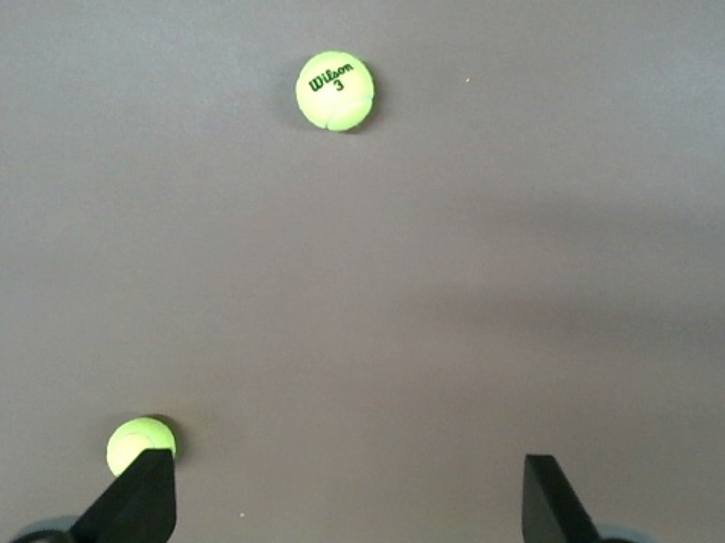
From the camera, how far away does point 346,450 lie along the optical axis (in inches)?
25.87

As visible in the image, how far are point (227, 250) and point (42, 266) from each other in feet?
0.654

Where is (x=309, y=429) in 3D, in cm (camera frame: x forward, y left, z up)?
(65.4, 5.7, -17.2)

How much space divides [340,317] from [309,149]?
174mm

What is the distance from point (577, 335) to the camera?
1.992ft

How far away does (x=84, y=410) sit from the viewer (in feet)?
2.195

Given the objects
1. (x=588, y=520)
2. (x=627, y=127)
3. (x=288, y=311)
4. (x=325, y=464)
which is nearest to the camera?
(x=588, y=520)

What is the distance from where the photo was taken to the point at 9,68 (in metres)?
0.585

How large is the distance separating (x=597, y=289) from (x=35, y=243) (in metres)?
0.581

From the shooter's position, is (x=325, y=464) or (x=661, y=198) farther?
(x=325, y=464)

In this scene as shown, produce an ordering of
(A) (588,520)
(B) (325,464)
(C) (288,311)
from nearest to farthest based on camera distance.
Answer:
(A) (588,520)
(C) (288,311)
(B) (325,464)

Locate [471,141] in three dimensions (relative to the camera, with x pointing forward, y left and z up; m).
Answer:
(0.569, -0.106, 0.126)

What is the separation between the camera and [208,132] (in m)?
0.586

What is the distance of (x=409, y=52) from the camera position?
0.554m

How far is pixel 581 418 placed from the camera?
62.9cm

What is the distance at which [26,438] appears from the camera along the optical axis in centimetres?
68.3

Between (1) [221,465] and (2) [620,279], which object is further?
(1) [221,465]

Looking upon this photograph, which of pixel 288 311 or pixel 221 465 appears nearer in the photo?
pixel 288 311

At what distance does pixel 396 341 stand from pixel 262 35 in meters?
0.330

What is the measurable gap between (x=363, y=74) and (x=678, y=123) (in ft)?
1.000

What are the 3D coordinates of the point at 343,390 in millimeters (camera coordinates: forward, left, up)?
(640, 20, -128)

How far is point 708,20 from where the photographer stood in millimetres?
527

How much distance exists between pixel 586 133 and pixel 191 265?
1.363 feet
